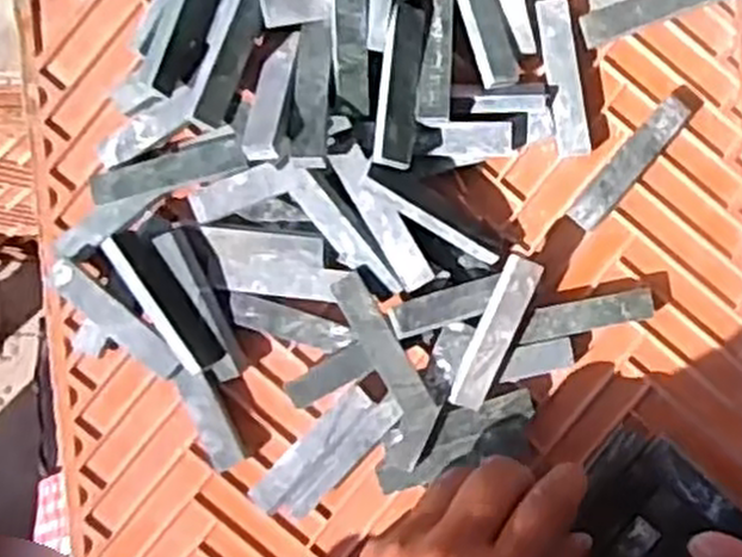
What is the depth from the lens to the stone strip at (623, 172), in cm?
36.9
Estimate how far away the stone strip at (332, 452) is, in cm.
37.5
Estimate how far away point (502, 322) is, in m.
0.358
